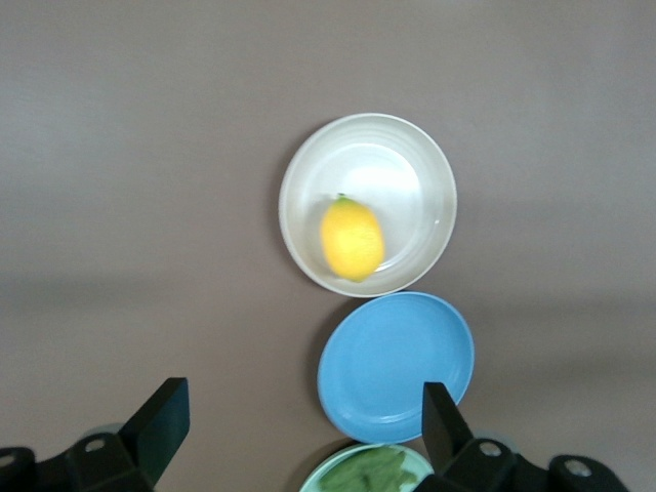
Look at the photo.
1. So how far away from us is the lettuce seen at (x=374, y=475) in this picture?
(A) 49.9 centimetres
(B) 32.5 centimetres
A
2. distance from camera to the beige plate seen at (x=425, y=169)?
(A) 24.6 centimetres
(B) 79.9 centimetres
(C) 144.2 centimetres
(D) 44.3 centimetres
D
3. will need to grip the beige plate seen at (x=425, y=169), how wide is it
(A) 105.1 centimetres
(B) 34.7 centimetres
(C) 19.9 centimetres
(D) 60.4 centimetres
C
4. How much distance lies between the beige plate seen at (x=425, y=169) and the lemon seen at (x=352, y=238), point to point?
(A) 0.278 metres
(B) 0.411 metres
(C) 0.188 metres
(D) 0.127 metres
D
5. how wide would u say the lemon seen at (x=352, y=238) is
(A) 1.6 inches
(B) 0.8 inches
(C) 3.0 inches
C
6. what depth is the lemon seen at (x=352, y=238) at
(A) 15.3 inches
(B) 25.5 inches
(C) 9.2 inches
A
